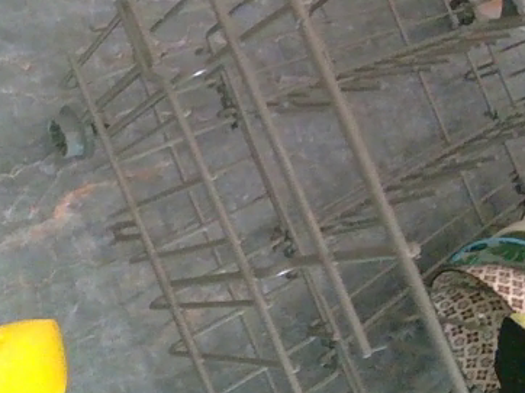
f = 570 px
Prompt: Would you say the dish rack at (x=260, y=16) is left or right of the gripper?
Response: left

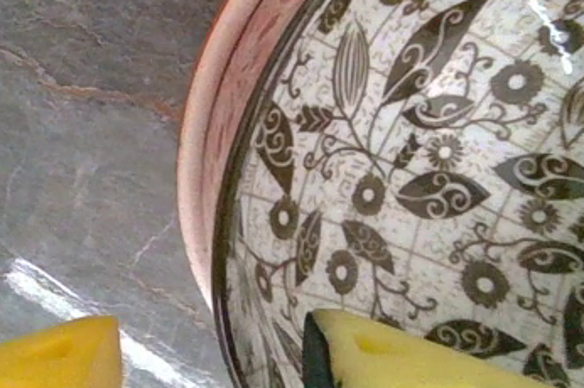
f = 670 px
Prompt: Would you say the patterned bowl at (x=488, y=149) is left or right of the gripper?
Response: right

